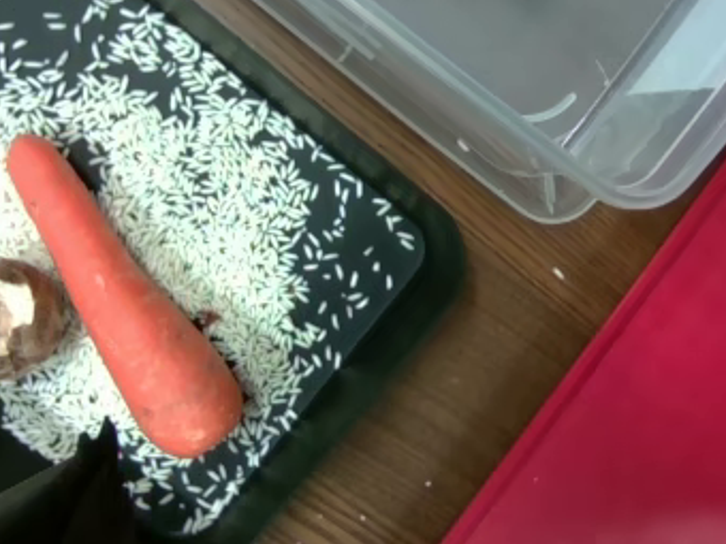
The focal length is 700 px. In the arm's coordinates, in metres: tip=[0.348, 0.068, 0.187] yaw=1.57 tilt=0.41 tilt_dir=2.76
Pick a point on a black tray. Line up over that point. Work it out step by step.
Black tray: at (398, 274)
Spot straight below the gripper: (381, 288)
Gap right in the image ≈ 0.007 m
Gap up in the image ≈ 0.006 m
Image right, in the arm's axes = (cos(yaw), sin(yaw)) = (cos(1.57), sin(1.57)) = (0.001, 1.000)
Image up, in the arm's axes = (-sin(yaw), cos(yaw)) = (-1.000, 0.001)
Move = gap right × image right + gap up × image up = 0.007 × (0.001, 1.000) + 0.006 × (-1.000, 0.001) = (-0.006, 0.007) m
Goal = tip + move = (0.348, 0.068) + (-0.006, 0.007) = (0.342, 0.075) m
Distance to move = √((-0.006)² + 0.007²) = 0.009 m
Lined up already (within 0.02 m)? 0.009 < 0.02, so yes
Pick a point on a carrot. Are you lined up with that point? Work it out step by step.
Carrot: at (120, 314)
Spot straight below the gripper: (381, 288)
Gap right in the image ≈ -0.093 m
Gap up in the image ≈ -0.004 m
Image right, in the arm's axes = (cos(yaw), sin(yaw)) = (cos(1.57), sin(1.57)) = (0.001, 1.000)
Image up, in the arm's axes = (-sin(yaw), cos(yaw)) = (-1.000, 0.001)
Move = gap right × image right + gap up × image up = -0.093 × (0.001, 1.000) + (-0.004) × (-1.000, 0.001) = (0.004, -0.093) m
Goal = tip + move = (0.348, 0.068) + (0.004, -0.093) = (0.352, -0.025) m
Distance to move = √(0.004² + (-0.093)²) = 0.093 m
Lined up (within 0.02 m)? 0.093 ≥ 0.02, so no
